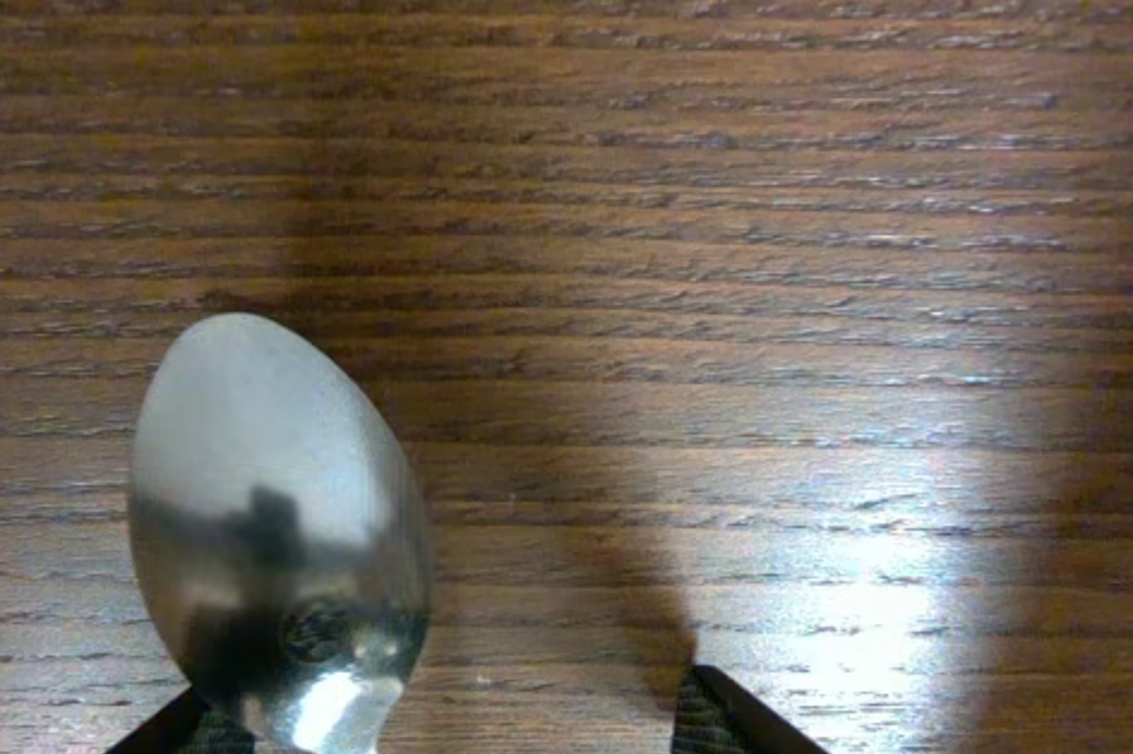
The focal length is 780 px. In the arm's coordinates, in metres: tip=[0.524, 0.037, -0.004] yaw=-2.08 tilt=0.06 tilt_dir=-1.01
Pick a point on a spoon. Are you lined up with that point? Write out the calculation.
Spoon: pixel (277, 503)
Going straight down, the gripper lands at: (460, 693)
Error right in the picture ≈ -0.018 m
Error up in the picture ≈ 0.034 m
Picture right, in the arm's axes = (cos(yaw), sin(yaw)) = (cos(-2.08), sin(-2.08)) = (-0.487, -0.873)
Picture up, in the arm's axes = (-sin(yaw), cos(yaw)) = (0.873, -0.487)
Move = error right × picture right + error up × picture up = -0.018 × (-0.487, -0.873) + 0.034 × (0.873, -0.487) = (0.038, -0.001) m
Goal = tip + move = (0.524, 0.037) + (0.038, -0.001) = (0.562, 0.036) m
Distance to move = √(0.038² + (-0.001)²) = 0.038 m
Lined up (within 0.02 m)? 0.038 ≥ 0.02, so no
